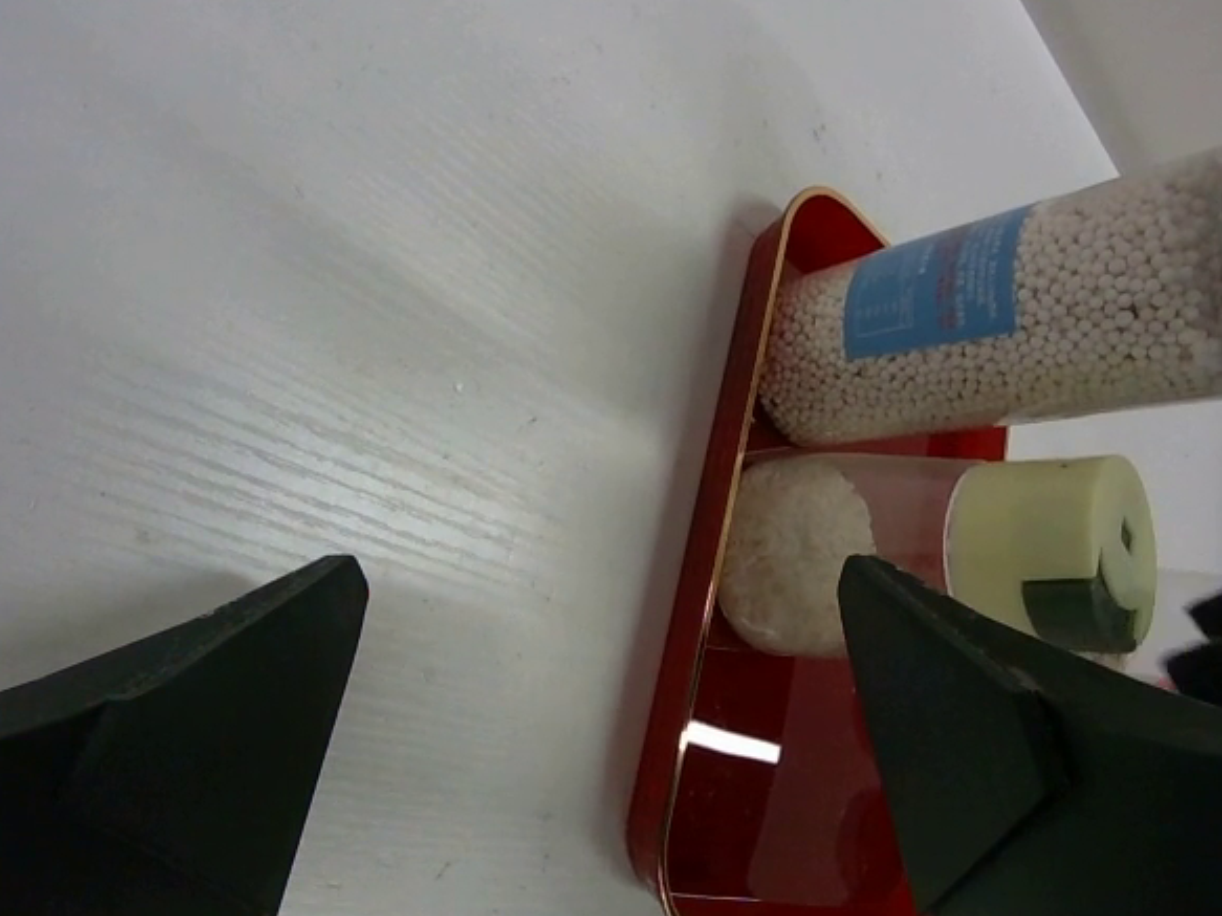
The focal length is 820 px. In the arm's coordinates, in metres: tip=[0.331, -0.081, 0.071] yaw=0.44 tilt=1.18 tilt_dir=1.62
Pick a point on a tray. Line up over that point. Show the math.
Tray: at (757, 833)
Where the gripper would land: (431, 580)
Error right in the image ≈ 0.119 m
Error up in the image ≈ -0.078 m
Image right, in the arm's axes = (cos(yaw), sin(yaw)) = (cos(0.44), sin(0.44)) = (0.905, 0.426)
Image up, in the arm's axes = (-sin(yaw), cos(yaw)) = (-0.426, 0.905)
Move = error right × image right + error up × image up = 0.119 × (0.905, 0.426) + (-0.078) × (-0.426, 0.905) = (0.141, -0.020) m
Target = tip + move = (0.331, -0.081) + (0.141, -0.020) = (0.472, -0.101) m
Length of the move = √(0.141² + (-0.020)²) = 0.142 m
Lined up already (within 0.02 m)? 0.142 ≥ 0.02, so no
